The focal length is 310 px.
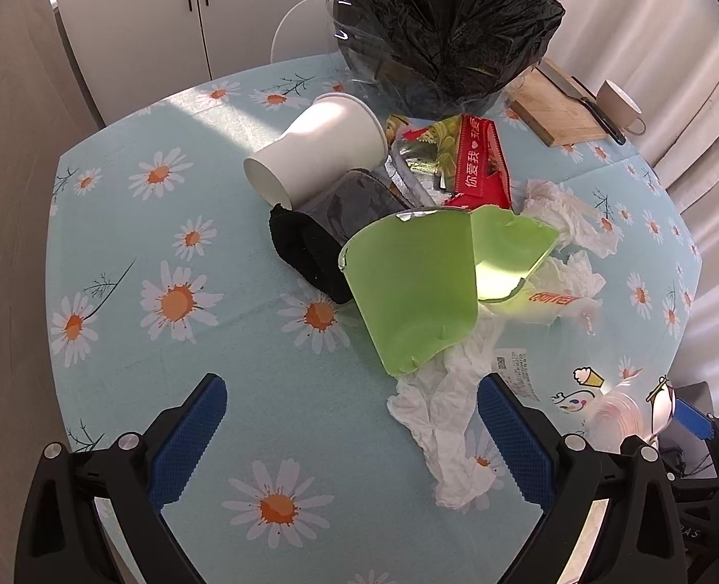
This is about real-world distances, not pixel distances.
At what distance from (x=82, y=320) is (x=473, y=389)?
0.986 ft

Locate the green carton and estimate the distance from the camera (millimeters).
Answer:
(412, 289), 167 millimeters

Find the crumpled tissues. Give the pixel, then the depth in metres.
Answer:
[440, 416], 0.186 metres

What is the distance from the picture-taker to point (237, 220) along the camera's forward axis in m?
0.225

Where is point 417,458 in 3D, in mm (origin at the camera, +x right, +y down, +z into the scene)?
(39, 109, 181)

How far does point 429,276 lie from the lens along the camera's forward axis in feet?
0.546

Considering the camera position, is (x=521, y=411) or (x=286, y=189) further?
(x=286, y=189)

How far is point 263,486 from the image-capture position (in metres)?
0.161

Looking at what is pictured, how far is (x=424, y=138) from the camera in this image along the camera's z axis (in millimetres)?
202

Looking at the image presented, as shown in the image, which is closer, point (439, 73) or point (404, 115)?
point (439, 73)

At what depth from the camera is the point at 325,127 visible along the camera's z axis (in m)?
0.195

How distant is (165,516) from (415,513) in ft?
0.557

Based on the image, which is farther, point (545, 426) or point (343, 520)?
point (343, 520)

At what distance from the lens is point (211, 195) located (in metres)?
0.230

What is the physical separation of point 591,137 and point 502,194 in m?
0.334

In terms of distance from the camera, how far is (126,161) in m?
0.234

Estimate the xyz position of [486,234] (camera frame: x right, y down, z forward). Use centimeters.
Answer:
(10.2, -4.5, 23.3)

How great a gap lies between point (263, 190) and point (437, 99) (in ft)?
0.577

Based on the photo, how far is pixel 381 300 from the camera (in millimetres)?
161
